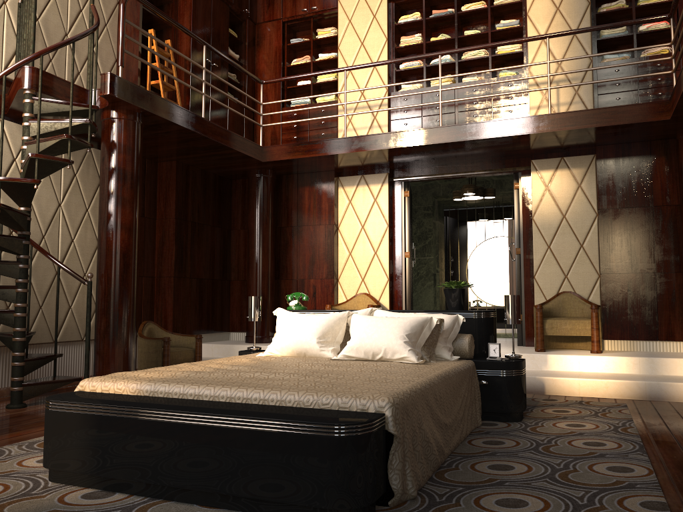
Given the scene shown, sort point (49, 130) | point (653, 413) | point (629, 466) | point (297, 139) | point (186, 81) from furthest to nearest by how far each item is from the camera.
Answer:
1. point (297, 139)
2. point (186, 81)
3. point (49, 130)
4. point (653, 413)
5. point (629, 466)

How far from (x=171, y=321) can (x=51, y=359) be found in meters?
1.74

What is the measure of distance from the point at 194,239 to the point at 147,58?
197cm

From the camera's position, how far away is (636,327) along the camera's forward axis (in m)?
5.38

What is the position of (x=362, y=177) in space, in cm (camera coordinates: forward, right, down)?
(661, 23, -88)

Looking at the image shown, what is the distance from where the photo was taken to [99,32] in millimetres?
5573

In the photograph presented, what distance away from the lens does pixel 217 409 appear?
2120 millimetres

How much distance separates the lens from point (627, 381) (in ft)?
14.4

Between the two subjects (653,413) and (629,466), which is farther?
(653,413)

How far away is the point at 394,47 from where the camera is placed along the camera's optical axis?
6709 millimetres

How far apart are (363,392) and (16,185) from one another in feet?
9.47

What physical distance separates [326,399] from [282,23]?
20.2ft

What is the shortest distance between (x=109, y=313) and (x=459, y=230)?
5.02 m

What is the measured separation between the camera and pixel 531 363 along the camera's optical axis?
508 cm

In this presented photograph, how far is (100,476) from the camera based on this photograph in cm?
219

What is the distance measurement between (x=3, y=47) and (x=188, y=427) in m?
4.02

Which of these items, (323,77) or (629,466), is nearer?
(629,466)

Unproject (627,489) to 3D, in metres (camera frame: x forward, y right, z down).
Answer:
(2.23, 1.08, 0.88)

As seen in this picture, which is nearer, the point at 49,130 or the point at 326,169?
the point at 49,130

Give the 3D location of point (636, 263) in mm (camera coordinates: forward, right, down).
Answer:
(5411, 2700, 64)

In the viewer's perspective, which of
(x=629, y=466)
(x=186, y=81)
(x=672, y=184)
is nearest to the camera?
(x=629, y=466)

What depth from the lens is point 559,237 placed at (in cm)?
576

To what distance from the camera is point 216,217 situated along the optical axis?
22.4 feet
